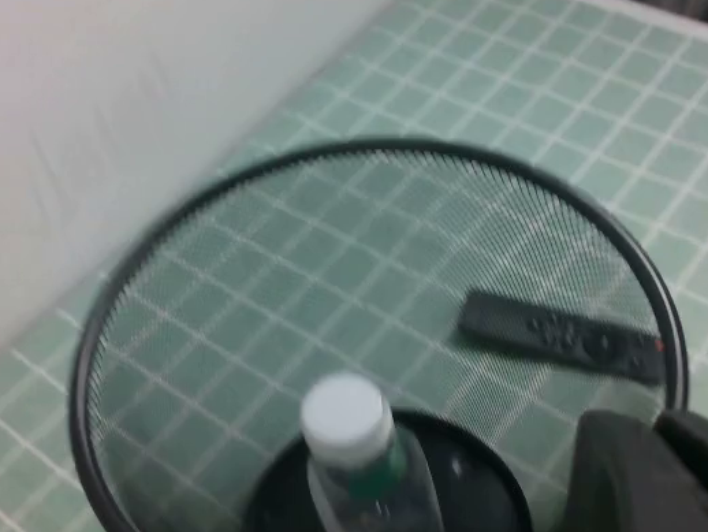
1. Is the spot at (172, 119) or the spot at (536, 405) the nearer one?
The spot at (536, 405)
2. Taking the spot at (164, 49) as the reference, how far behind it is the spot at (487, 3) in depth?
0.187 m
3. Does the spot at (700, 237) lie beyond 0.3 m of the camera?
Yes
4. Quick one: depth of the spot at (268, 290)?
0.658 m
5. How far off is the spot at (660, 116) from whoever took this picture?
0.724 m
